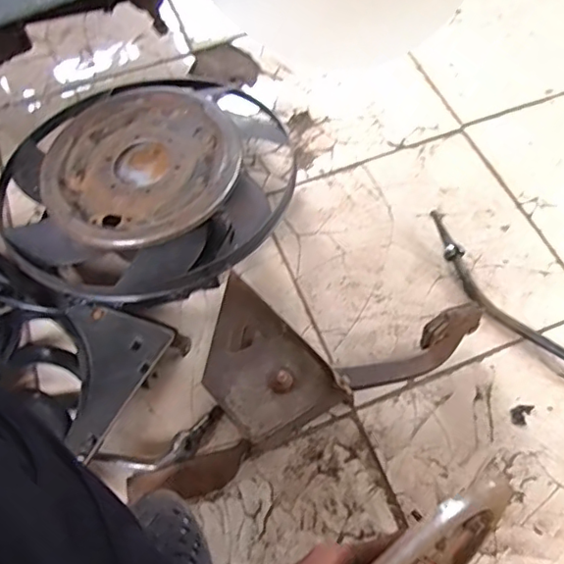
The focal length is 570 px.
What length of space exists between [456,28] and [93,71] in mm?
706

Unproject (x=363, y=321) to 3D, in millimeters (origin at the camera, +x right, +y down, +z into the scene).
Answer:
(122, 58, 841)

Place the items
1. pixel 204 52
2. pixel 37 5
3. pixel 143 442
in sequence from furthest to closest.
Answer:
pixel 204 52 > pixel 143 442 > pixel 37 5

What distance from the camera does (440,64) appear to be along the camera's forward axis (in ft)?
3.432

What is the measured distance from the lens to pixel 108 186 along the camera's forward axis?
84.4 centimetres

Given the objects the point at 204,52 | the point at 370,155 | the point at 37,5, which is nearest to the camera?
the point at 37,5

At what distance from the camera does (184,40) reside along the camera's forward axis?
1.184m

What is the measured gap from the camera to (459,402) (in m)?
0.774

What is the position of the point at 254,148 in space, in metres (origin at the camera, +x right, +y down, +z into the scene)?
(-0.047, -0.234, 1.004)

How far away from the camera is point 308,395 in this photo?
716 millimetres

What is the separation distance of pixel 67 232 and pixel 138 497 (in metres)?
0.369

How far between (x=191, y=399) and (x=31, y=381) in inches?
8.84

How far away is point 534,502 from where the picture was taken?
2.313 ft

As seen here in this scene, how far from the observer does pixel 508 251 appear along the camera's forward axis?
87.4 centimetres

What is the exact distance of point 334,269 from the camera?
0.886 m

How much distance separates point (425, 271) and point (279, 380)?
1.005ft

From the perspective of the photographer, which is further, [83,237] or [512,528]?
[83,237]

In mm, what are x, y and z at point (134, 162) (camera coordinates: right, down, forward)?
(-220, -180, 872)

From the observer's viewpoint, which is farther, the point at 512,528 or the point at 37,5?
the point at 512,528

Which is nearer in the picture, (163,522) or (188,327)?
(163,522)

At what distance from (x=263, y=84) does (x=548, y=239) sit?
581 millimetres

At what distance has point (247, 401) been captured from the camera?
2.395 ft

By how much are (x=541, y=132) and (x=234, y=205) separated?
55.5 cm
